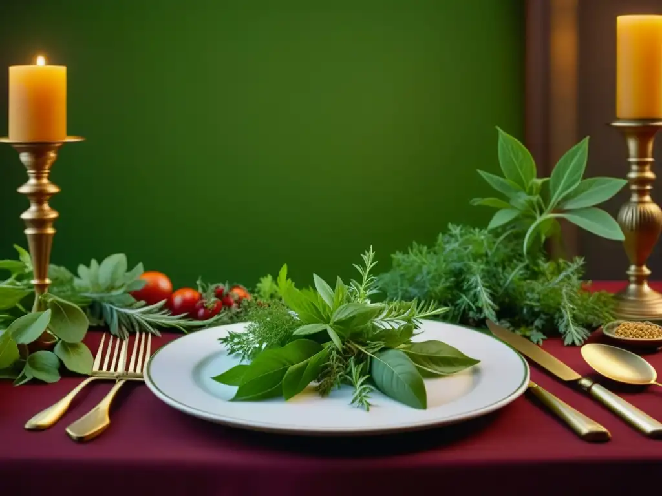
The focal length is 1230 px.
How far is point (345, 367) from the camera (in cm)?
89.9
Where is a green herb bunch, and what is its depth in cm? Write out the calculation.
Position in the image: (338, 345)
Edges: (221, 342), (477, 360)
Size in the image = √((477 - 221)² + (360 - 342)²) = 257 px
Actual size ≈ 19.0 cm
Distance = focal length × actual size / size in the image = 1230 × 19.0 / 257 = 90.9 cm
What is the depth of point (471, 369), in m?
0.936
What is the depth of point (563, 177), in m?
1.166
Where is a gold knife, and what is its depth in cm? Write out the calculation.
Position in the image: (571, 416)
Edges: (529, 385), (608, 440)
Size in the image = √((608 - 529)² + (440 - 385)²) = 96 px
Actual size ≈ 6.6 cm
Distance = focal length × actual size / size in the image = 1230 × 6.6 / 96 = 84.6 cm
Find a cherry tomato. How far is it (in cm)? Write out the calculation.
Position in the image: (154, 287)
Edges: (136, 299), (169, 279)
Size in the image = √((169 - 136)² + (299 - 279)²) = 39 px
Actual size ≈ 3.8 cm
Distance = focal length × actual size / size in the image = 1230 × 3.8 / 39 = 119.8 cm
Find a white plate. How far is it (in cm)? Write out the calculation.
Position in the image: (335, 413)
Edges: (150, 389), (526, 386)
Size in the image = √((526 - 150)² + (389 - 386)²) = 376 px
Actual size ≈ 26.6 cm
Distance = focal length × actual size / size in the image = 1230 × 26.6 / 376 = 87.0 cm
